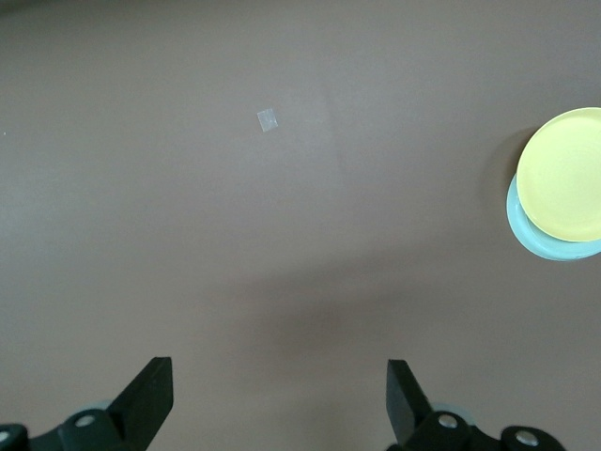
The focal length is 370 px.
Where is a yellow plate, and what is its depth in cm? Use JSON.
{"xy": [560, 160], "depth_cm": 51.8}
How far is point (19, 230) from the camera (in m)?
0.601
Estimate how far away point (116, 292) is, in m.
0.608
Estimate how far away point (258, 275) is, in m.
0.589
